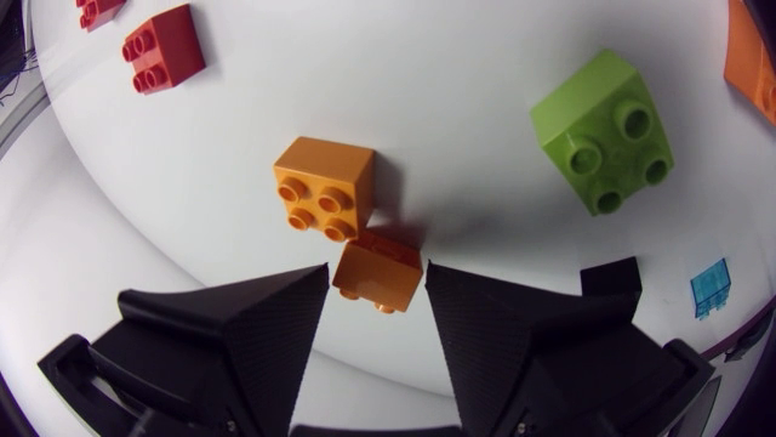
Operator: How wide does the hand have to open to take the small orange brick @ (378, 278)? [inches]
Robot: Close to 1.5 in.
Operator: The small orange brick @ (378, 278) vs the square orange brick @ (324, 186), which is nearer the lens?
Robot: That would be the square orange brick.
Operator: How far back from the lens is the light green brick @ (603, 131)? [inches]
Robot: 1.7 in.
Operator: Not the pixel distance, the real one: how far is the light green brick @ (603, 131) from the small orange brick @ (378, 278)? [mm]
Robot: Around 106 mm.
